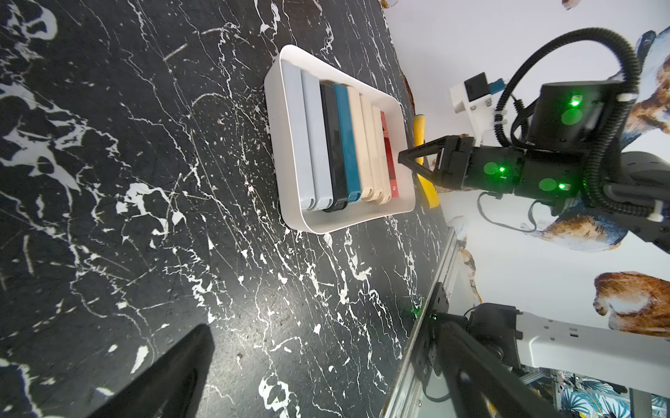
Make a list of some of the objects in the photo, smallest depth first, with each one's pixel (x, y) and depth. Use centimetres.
white plastic bin: [280, 120], 23.3 cm
black phone case: [338, 177], 27.3 cm
blue phone case: [348, 144], 29.1 cm
beige phone case: [363, 162], 31.1 cm
beige phone case: [368, 120], 33.3 cm
beige phone case: [386, 196], 35.7 cm

